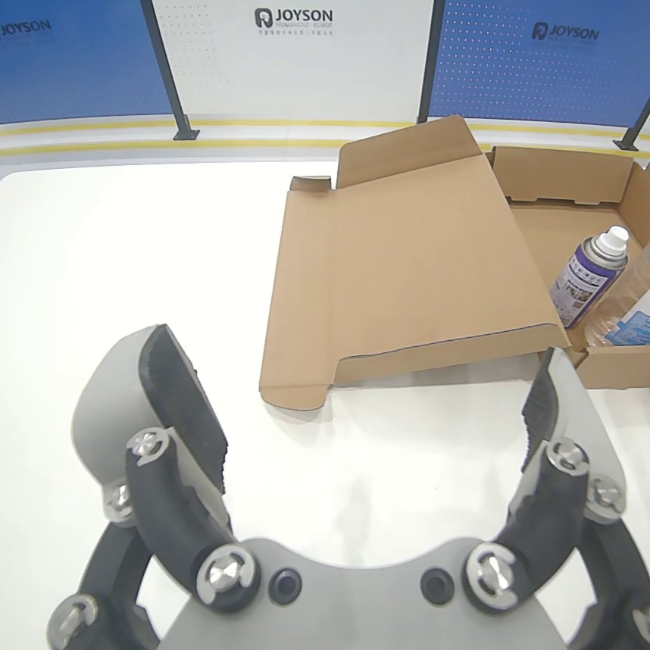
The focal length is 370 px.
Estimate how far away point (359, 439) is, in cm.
30.8
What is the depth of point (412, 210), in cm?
43.4
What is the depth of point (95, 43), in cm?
178.0
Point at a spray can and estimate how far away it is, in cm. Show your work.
Position in the image: (591, 279)
Endpoints: (570, 256), (608, 289)
Apparent size = sqrt((608 - 570)^2 + (289 - 256)^2) = 50 px
Real size ≈ 4.6 cm
Depth = focal length * real size / apparent size = 370 * 4.6 / 50 = 34.0 cm
